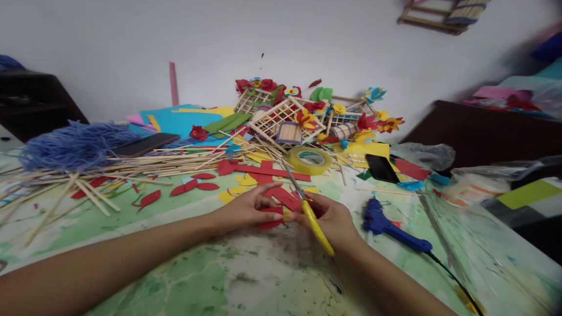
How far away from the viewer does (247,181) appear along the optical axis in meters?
0.38

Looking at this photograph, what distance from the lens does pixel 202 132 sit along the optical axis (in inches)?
17.93

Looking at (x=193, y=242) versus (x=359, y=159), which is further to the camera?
(x=359, y=159)

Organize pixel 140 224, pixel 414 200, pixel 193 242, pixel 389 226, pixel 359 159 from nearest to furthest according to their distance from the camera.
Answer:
pixel 193 242 < pixel 140 224 < pixel 389 226 < pixel 414 200 < pixel 359 159

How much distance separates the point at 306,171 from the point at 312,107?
34.3 centimetres

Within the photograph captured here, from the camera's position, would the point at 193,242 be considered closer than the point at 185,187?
Yes

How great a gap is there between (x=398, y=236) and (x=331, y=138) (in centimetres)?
44.7

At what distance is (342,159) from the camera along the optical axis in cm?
55.1

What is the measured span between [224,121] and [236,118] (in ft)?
0.18

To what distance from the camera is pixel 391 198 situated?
1.347 feet

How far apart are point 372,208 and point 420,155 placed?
1.507ft

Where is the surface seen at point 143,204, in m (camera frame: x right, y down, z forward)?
(-0.261, 0.116, 0.285)

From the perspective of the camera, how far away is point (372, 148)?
0.61m

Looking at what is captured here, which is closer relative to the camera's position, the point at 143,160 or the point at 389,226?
the point at 389,226

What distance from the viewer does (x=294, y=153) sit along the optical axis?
1.520ft

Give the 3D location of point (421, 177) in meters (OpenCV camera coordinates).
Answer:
(0.479, 0.086, 0.543)

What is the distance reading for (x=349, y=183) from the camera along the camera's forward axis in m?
0.45

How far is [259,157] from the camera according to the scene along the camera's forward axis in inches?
19.00

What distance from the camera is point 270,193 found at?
356 mm

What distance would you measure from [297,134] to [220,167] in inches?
10.19

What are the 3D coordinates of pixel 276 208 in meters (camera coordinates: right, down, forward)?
(-0.008, 0.117, 0.269)

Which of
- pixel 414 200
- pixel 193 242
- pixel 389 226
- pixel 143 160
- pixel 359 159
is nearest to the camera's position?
pixel 193 242

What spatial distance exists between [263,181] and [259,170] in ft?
0.15
